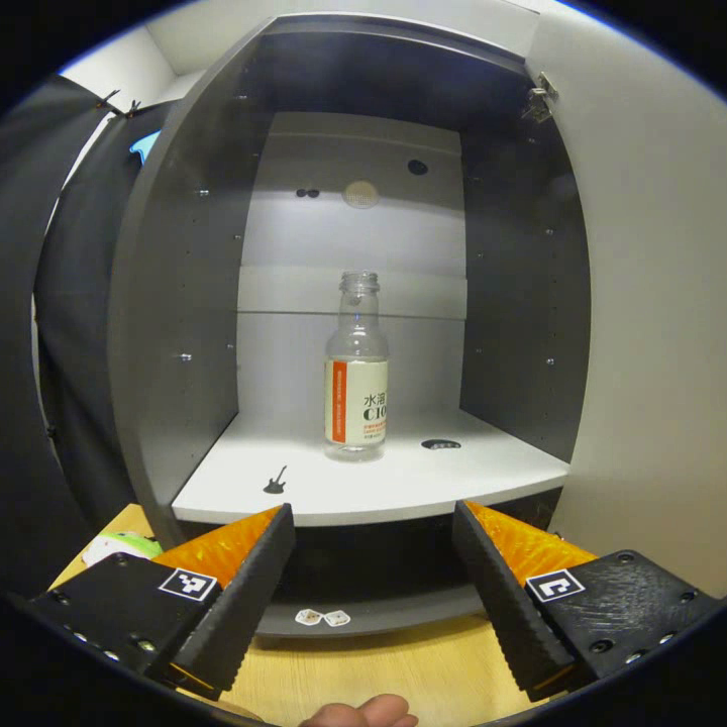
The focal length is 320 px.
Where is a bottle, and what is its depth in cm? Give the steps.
Location: (357, 344)
Opposite edges: (325, 365), (387, 366)
Size in the image = √((387 − 325)² + (366 − 365)²) = 62 px
Actual size ≈ 5.4 cm
Depth = focal length × actual size / size in the image = 320 × 5.4 / 62 = 27.9 cm
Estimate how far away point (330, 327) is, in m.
0.438
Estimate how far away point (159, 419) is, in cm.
17.5
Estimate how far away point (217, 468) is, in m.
0.246
